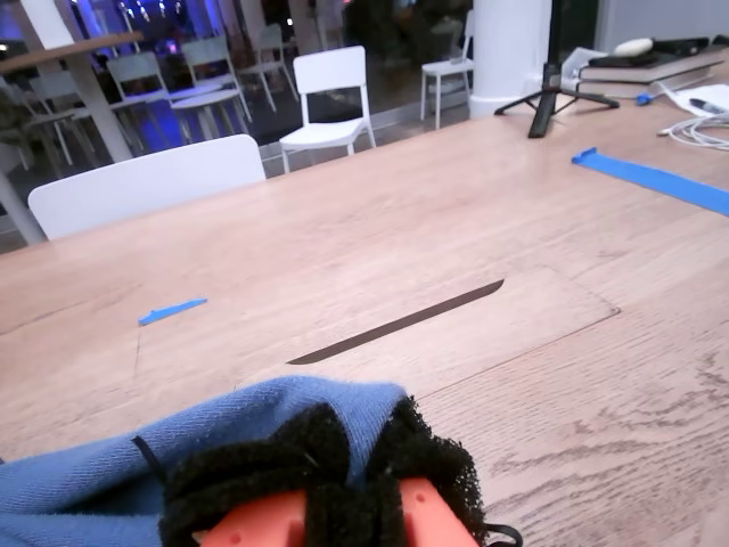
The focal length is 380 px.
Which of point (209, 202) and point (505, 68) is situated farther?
point (505, 68)

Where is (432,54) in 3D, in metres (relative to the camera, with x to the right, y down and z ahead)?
(0.903, -1.971, 3.507)

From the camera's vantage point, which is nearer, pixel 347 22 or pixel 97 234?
pixel 97 234

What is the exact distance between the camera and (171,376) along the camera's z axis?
0.346 metres

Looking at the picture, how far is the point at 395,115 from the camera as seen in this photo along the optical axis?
3.502 metres

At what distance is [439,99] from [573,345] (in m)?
3.322

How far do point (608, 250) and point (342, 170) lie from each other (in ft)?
1.518

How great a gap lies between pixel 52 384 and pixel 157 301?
13.0 cm

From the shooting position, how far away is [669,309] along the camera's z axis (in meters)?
0.303

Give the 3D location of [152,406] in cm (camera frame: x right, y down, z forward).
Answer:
(-14.9, 11.1, 32.1)

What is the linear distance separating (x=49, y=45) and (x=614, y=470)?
2108 millimetres

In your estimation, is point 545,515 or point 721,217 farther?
point 721,217

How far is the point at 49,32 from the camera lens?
151.8 centimetres

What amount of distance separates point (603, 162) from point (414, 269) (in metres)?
0.345

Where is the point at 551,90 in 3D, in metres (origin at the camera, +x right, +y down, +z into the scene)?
(0.402, -0.333, 0.710)

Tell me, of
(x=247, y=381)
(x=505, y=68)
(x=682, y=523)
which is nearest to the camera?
(x=682, y=523)

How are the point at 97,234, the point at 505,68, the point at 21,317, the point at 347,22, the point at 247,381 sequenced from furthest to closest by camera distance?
the point at 347,22, the point at 505,68, the point at 97,234, the point at 21,317, the point at 247,381

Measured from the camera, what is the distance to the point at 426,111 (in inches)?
140.27

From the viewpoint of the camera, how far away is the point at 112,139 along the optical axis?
1975 millimetres

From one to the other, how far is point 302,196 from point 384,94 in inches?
130.42

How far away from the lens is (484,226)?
459 mm

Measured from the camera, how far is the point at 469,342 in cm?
31.4

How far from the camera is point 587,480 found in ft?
0.702
